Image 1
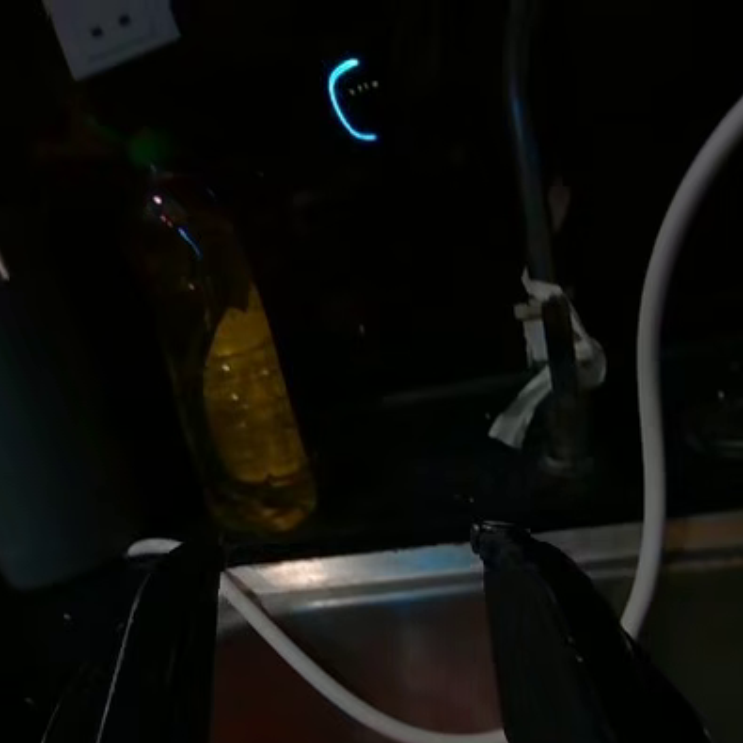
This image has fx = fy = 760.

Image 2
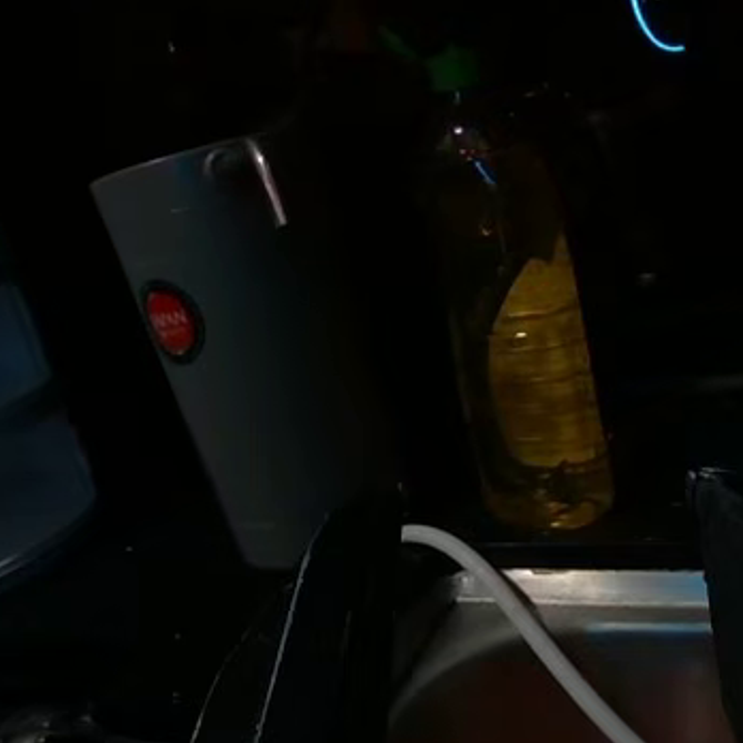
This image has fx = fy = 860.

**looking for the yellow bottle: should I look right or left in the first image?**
left

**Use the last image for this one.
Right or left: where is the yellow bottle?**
right

